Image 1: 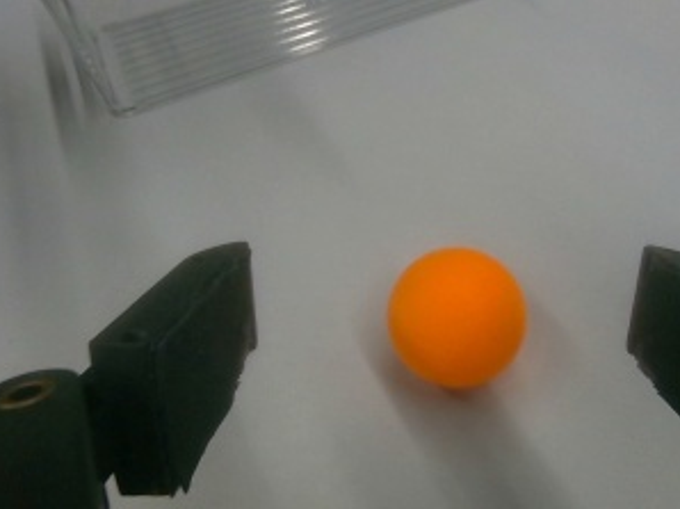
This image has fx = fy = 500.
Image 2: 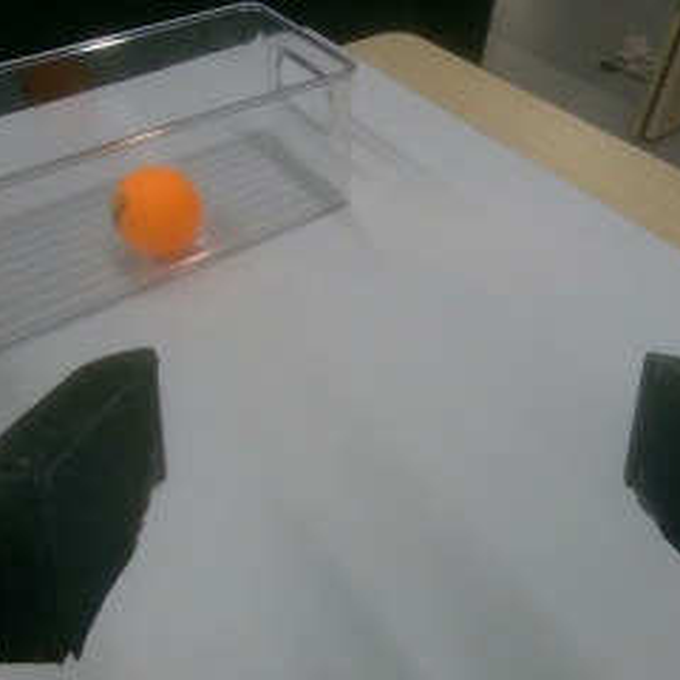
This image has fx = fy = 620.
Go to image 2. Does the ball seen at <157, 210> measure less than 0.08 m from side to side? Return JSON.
{"value": true}
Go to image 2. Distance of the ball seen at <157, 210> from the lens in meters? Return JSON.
{"value_m": 0.265}
